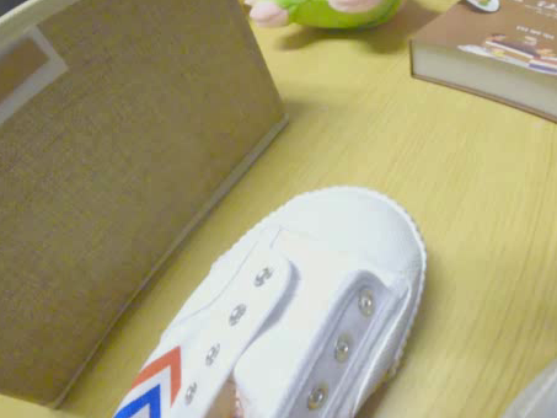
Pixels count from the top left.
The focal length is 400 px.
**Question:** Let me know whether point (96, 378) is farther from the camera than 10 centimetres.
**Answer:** yes

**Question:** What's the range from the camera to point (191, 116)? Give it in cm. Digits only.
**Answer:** 21.5

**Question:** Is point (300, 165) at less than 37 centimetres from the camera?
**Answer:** yes

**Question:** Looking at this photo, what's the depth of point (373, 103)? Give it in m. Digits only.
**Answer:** 0.280

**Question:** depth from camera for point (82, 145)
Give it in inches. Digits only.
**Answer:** 6.6

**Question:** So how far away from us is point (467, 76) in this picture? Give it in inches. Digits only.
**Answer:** 10.1

